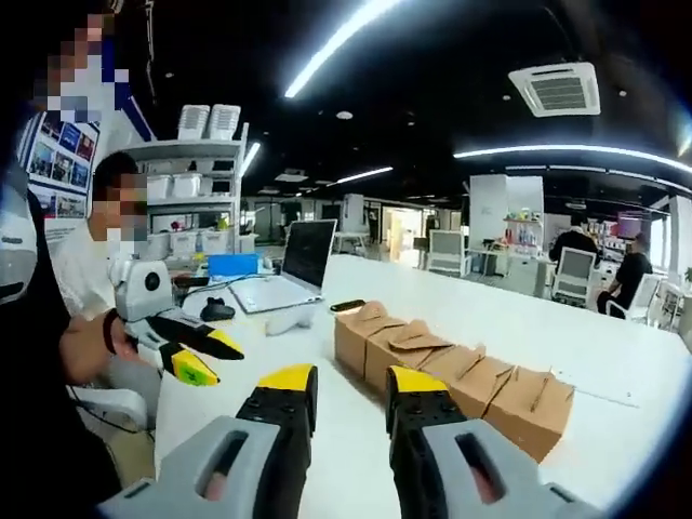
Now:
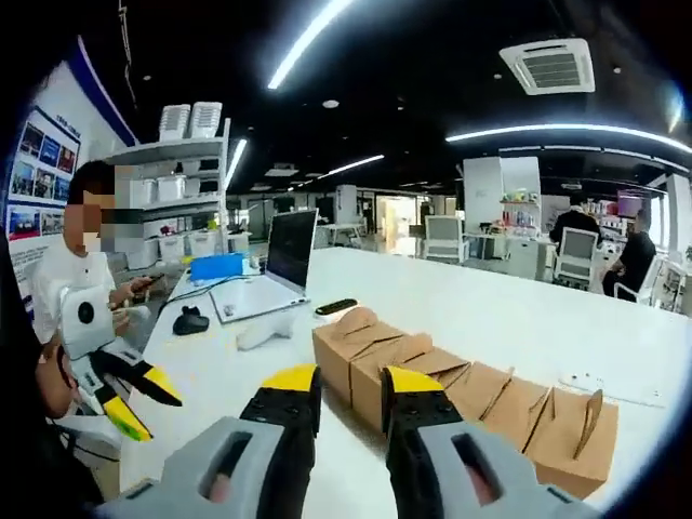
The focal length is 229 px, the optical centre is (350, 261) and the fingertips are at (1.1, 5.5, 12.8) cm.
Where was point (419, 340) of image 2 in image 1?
[416, 325]
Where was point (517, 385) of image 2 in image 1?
[488, 361]
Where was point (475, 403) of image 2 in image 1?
[454, 369]
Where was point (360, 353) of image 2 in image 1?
[374, 333]
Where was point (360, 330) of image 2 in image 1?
[374, 318]
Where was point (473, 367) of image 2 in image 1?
[456, 347]
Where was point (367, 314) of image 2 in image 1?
[379, 306]
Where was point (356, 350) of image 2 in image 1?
[371, 332]
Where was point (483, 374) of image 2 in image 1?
[464, 351]
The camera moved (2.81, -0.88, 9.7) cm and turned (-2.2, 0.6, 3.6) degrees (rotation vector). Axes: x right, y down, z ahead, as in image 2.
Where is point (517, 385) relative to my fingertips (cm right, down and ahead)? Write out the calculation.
Match in image 1: (488, 361)
Lens distortion: too large to triangulate
Depth by eye: about 14.7 cm
Right of the camera: about 15.6 cm
Down from the camera: about 11.6 cm
Offset = (right, down, depth) - fingertips = (15.6, 11.6, 14.7) - (1.1, 5.5, 12.8) = (14.5, 6.1, 1.9) cm
Would closing now pinch that exact spot? no
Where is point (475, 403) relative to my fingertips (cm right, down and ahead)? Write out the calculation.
Match in image 1: (454, 369)
Lens distortion: too large to triangulate
Depth by eye: about 14.5 cm
Right of the camera: about 10.6 cm
Down from the camera: about 12.1 cm
Offset = (right, down, depth) - fingertips = (10.6, 12.1, 14.5) - (1.1, 5.5, 12.8) = (9.5, 6.6, 1.7) cm
Would closing now pinch that exact spot? no
